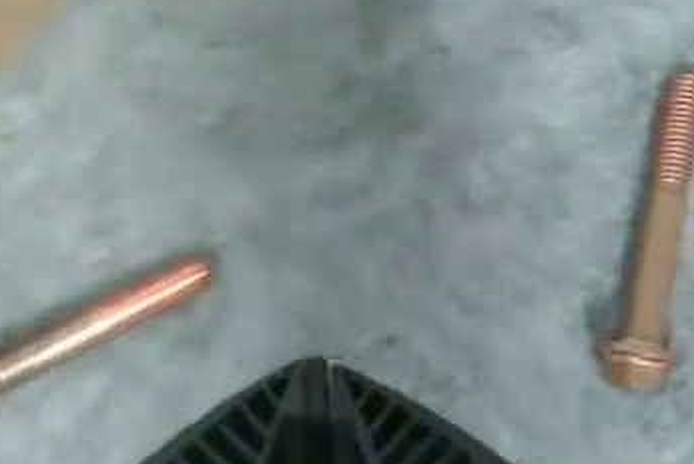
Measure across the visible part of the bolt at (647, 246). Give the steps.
True size ≈ 6.1 cm
Edge pixels: (631, 390), (668, 75)
Size in the image = sqrt((668 - 631)^2 + (390 - 75)^2) = 317 px
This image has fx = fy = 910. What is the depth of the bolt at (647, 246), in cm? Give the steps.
Distance from the camera = focal length * true size / size in the image = 910 * 6.1 / 317 = 17.5 cm
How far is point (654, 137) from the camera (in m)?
0.178
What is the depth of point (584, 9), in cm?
17.7
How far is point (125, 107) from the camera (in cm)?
17.7
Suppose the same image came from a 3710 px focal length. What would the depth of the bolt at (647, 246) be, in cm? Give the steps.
Distance from the camera = focal length * true size / size in the image = 3710 * 6.1 / 317 = 71.4 cm
